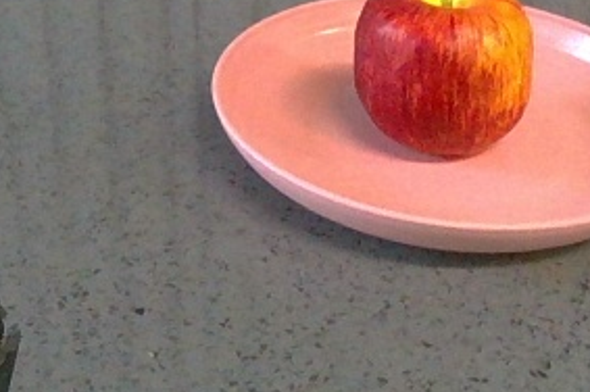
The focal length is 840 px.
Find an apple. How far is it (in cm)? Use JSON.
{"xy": [440, 40], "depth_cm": 29.6}
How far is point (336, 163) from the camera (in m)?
0.329
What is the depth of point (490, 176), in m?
0.323
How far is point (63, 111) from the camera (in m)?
0.376
